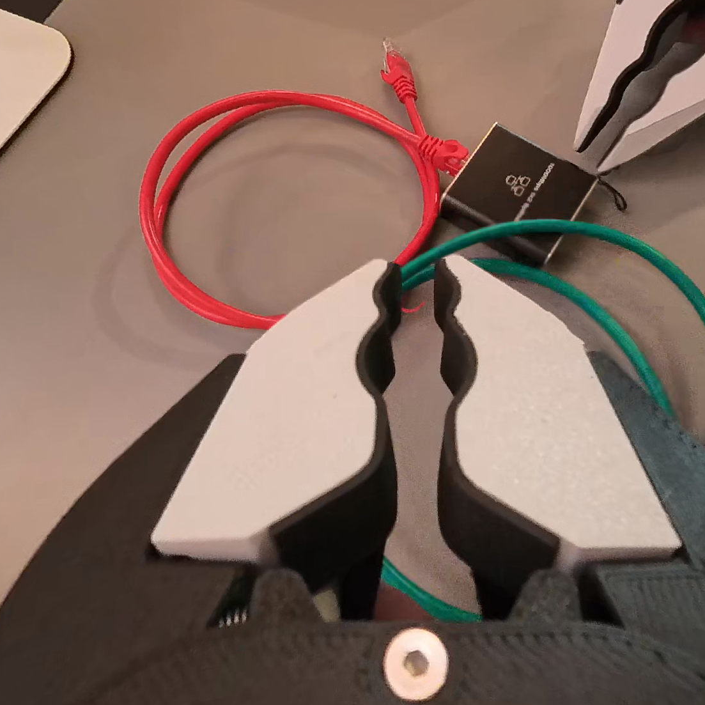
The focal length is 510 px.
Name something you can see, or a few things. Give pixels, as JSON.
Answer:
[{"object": "green cord", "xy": [670, 278]}]

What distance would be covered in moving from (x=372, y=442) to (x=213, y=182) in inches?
9.69

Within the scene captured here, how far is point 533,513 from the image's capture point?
0.216 feet

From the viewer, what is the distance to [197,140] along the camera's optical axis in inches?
11.19

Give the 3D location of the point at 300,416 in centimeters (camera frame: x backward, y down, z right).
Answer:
(-8.4, 0.9, -0.7)

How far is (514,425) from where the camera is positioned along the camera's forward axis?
0.078 meters

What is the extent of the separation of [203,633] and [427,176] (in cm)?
23.2

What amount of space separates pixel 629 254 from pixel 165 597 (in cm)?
24.1

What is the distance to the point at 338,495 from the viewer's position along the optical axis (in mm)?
71

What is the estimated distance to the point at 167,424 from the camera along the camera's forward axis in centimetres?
8.6

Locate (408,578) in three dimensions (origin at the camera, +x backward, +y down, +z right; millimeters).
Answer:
(-216, 90, 26)

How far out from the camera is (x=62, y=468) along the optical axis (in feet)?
0.850

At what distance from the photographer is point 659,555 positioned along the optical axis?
60 millimetres

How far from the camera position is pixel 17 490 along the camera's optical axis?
26.1 centimetres
